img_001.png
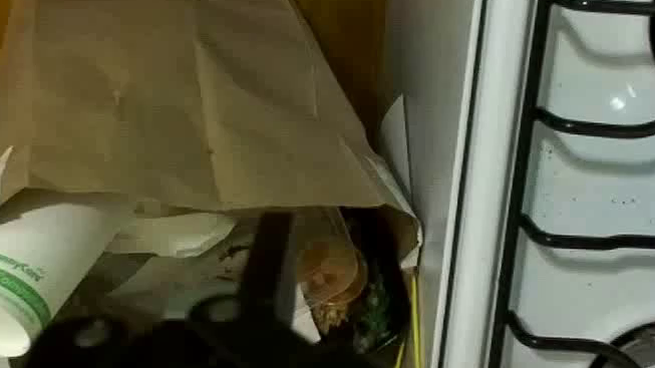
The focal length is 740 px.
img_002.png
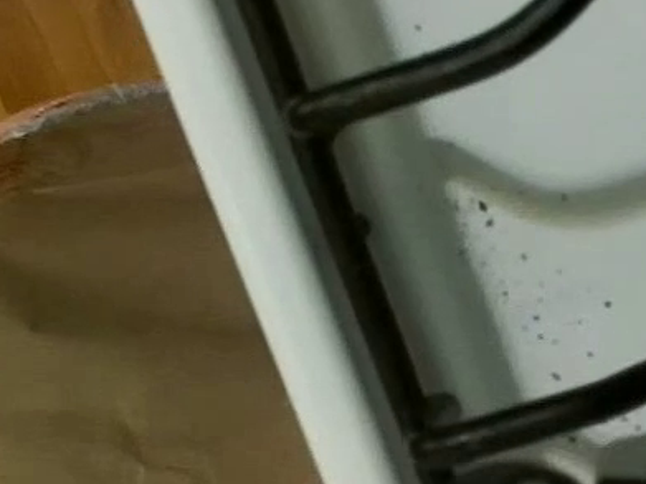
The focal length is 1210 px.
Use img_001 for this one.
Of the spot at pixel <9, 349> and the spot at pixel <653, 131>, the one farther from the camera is the spot at pixel <9, 349>.
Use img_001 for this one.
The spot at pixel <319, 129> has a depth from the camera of 21 inches.
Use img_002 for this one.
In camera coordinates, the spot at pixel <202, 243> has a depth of 19 inches.
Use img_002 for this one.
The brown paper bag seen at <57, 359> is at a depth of 16 inches.
